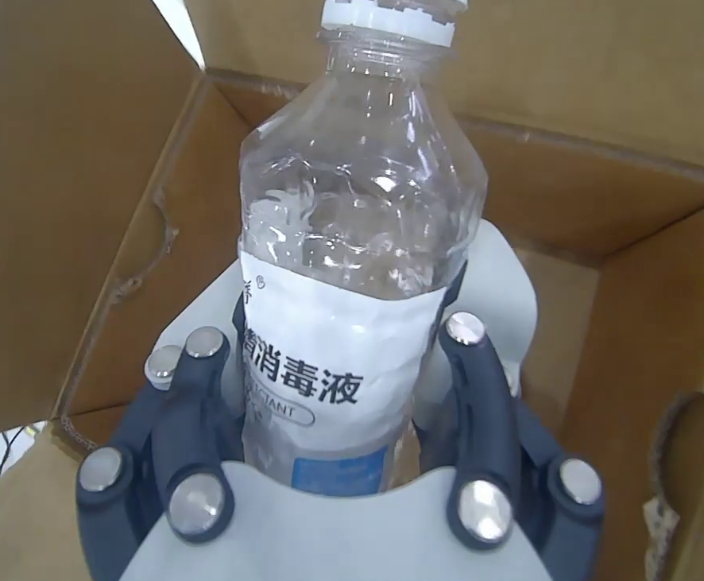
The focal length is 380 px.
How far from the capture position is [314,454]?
101 millimetres

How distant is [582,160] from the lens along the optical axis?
178 millimetres

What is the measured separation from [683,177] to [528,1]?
107 millimetres

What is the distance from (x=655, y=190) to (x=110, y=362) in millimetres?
322

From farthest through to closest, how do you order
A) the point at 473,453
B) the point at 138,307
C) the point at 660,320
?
1. the point at 138,307
2. the point at 660,320
3. the point at 473,453

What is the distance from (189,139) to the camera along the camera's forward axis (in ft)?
0.76

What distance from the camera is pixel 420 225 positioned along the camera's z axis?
79mm

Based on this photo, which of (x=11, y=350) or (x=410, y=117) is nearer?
(x=410, y=117)

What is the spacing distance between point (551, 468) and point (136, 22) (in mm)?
242

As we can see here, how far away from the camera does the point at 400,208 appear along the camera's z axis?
7.7cm

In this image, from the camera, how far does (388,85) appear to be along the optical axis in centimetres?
7.8

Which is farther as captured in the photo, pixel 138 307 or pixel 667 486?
pixel 138 307

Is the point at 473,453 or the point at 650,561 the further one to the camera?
the point at 650,561

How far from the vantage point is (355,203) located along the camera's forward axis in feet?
0.25

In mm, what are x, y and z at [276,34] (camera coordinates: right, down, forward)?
(-41, -134, 184)

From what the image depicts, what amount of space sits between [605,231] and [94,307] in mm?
320

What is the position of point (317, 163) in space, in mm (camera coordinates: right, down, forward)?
(-8, -26, 76)

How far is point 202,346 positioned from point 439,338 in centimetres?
5.6

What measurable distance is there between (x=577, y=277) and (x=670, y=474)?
0.17 metres

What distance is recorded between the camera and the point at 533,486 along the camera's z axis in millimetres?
74

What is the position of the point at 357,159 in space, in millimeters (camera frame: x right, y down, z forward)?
(1, -27, 75)

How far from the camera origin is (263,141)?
0.274ft

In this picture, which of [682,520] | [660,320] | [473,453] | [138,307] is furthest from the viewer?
[138,307]
